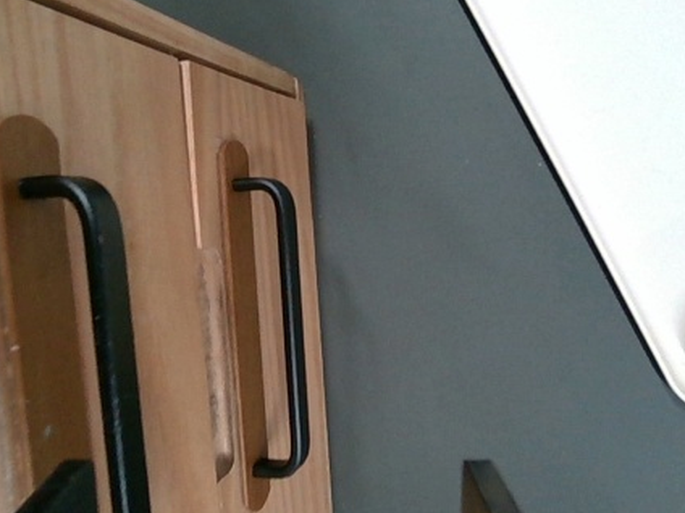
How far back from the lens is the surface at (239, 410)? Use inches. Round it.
13
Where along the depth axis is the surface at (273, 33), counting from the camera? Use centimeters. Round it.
46
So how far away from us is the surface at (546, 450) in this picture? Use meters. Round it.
0.43
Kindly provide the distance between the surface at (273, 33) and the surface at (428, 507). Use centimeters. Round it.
37
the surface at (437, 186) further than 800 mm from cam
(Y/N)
N
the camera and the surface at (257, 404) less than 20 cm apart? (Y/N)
N
